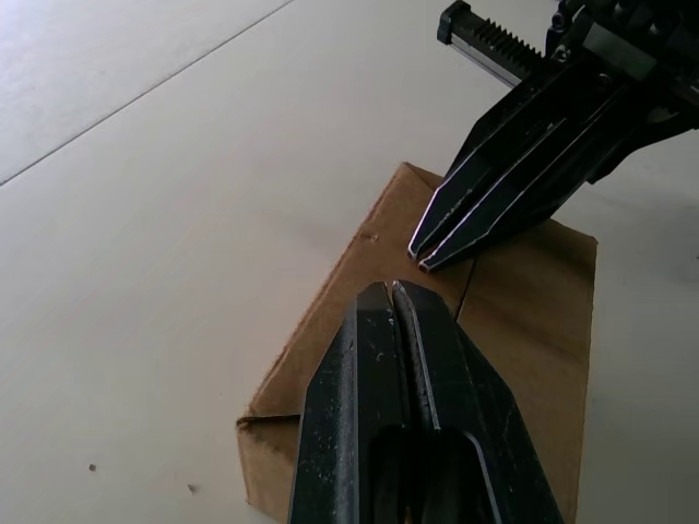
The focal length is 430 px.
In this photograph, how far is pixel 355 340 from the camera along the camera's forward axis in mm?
70

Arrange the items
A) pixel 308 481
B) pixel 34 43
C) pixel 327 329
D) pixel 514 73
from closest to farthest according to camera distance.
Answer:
pixel 308 481 < pixel 327 329 < pixel 514 73 < pixel 34 43

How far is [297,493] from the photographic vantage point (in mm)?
53

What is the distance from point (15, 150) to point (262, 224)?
12.9 centimetres

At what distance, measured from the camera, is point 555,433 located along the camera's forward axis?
0.099m

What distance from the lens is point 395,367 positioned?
0.065m

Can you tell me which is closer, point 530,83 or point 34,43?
point 530,83

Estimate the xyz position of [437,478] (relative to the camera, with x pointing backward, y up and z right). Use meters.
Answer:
(-0.059, -0.031, 0.012)

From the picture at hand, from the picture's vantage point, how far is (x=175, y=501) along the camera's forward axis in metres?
0.123

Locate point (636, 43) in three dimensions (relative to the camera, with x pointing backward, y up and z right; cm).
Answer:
(-12.2, 6.2, 8.2)

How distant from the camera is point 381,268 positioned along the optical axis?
4.60 inches

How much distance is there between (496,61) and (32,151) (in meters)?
0.218

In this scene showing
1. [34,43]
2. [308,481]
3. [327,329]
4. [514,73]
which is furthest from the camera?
[34,43]

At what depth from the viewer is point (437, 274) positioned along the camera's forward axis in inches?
4.63

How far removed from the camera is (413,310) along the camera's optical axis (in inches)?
2.94

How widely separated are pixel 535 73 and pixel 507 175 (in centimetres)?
4.2

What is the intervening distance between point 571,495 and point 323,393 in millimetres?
63

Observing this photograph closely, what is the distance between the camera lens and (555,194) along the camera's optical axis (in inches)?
4.45

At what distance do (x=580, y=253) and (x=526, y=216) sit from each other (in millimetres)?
31

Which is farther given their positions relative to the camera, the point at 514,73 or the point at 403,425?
the point at 514,73

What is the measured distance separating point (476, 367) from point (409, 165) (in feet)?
0.299

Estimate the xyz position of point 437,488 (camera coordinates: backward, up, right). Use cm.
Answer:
(-5.9, -3.2, 1.2)

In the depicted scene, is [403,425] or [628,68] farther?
[628,68]
